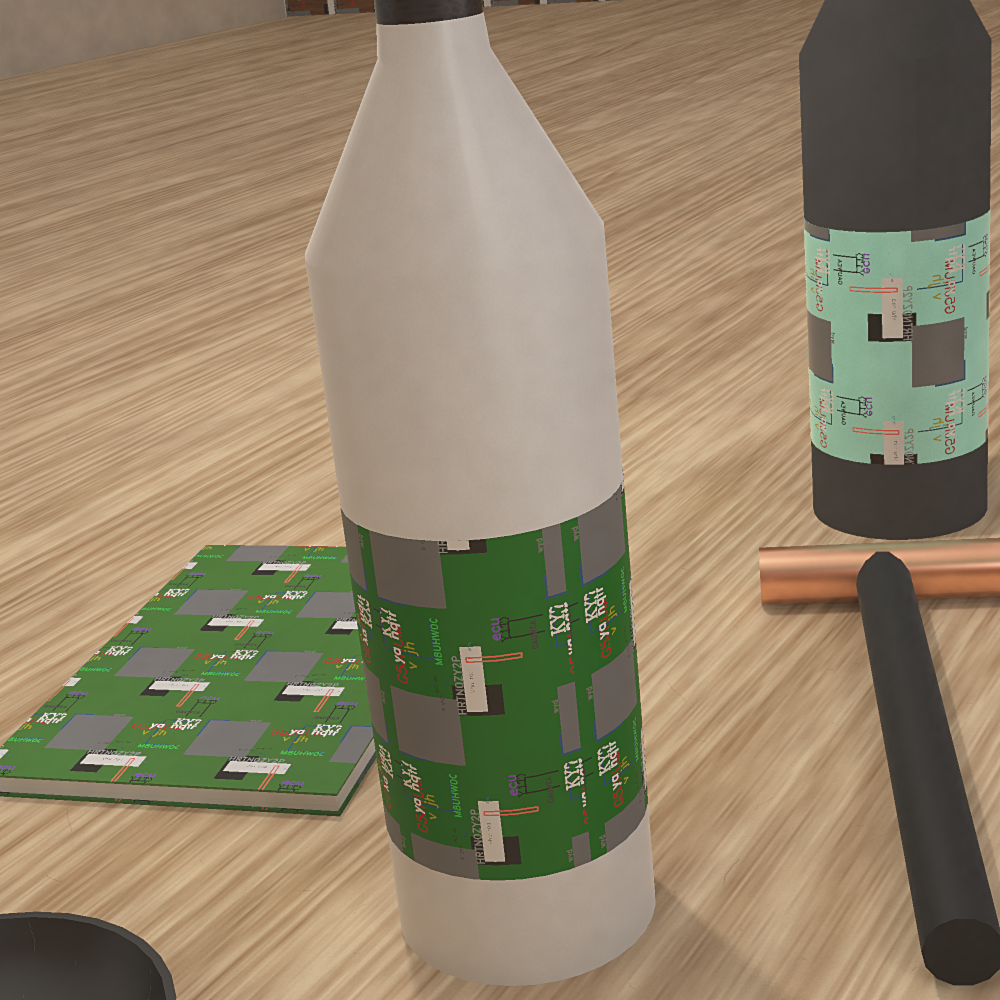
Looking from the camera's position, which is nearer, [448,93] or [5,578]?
[448,93]

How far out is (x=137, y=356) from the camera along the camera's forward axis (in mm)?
1285

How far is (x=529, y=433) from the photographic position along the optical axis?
18.29 inches

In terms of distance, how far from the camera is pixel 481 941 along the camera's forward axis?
52.6 cm

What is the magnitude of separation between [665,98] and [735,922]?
1.847 meters

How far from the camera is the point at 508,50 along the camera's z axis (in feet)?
9.769

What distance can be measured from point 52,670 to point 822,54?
1.499 feet

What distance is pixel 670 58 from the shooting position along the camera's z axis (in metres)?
2.648

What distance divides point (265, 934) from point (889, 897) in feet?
0.694

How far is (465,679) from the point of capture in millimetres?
490

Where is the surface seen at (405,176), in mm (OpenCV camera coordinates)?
(-26, -88, 450)

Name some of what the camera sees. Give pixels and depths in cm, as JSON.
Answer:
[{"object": "bottle", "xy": [484, 512], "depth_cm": 47.0}]

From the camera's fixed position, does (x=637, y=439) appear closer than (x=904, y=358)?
No

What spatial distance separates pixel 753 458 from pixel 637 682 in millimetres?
438

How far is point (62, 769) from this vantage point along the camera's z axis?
2.195 ft

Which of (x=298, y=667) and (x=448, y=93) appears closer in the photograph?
(x=448, y=93)

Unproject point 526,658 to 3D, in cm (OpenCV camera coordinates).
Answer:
(0.8, 4.7, 48.8)

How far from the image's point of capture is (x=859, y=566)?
74.8cm
